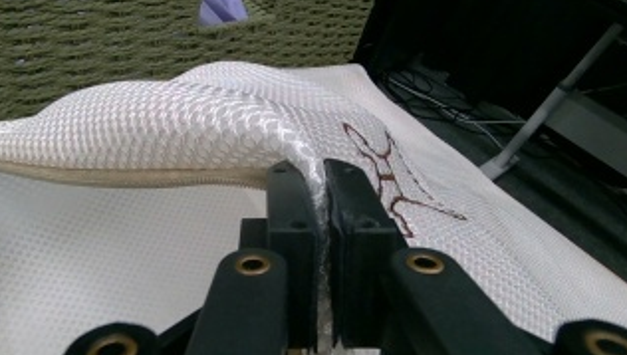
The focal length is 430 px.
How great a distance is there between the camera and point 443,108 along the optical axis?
6.590ft

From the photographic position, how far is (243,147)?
0.12 metres

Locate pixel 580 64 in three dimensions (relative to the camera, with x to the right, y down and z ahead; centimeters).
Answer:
(82.9, -35.5, 140.9)

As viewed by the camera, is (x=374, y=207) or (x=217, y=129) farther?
(x=217, y=129)

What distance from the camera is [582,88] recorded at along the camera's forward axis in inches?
61.06

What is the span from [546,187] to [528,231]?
5.094 feet

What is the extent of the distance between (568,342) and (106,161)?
131 millimetres

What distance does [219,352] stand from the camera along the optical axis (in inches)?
2.04

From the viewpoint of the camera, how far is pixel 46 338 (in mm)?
174

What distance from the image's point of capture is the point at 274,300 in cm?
6.1

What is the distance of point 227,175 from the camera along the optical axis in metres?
0.13

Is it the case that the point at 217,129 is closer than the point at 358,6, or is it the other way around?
the point at 217,129

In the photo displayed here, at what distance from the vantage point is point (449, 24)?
1.99 meters

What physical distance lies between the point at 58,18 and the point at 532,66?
6.535 ft

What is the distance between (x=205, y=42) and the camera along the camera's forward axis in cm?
32.5

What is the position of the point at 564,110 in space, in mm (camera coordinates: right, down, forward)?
(840, -229, 1520)

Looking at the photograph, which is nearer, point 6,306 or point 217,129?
point 217,129

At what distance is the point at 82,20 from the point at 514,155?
72.31 inches

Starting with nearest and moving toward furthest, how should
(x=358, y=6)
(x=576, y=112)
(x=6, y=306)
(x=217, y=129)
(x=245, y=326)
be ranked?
(x=245, y=326)
(x=217, y=129)
(x=6, y=306)
(x=358, y=6)
(x=576, y=112)

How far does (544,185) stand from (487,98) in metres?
0.51

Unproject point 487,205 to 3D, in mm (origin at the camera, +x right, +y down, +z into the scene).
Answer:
(144, 23, 376)

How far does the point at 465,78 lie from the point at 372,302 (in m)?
2.15

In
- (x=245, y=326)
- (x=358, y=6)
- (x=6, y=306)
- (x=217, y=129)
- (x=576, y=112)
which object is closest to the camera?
(x=245, y=326)
